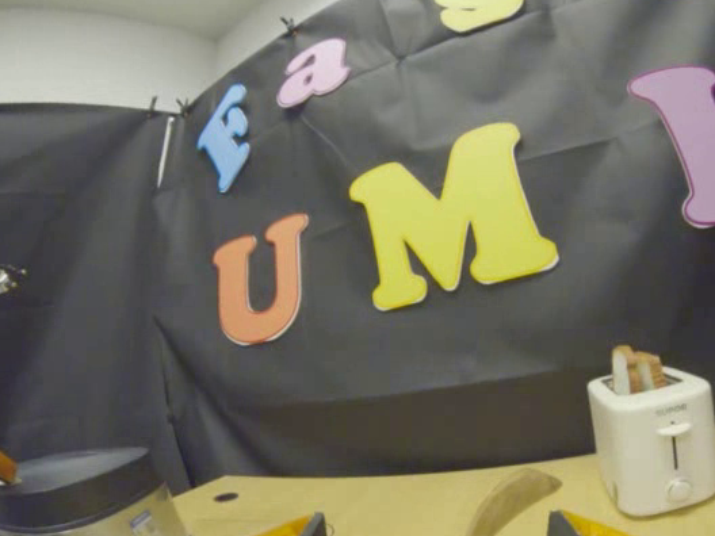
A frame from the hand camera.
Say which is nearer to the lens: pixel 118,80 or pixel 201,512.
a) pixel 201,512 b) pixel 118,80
a)
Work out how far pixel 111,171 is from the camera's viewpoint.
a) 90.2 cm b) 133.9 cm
b)
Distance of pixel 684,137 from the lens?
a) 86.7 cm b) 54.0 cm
b)
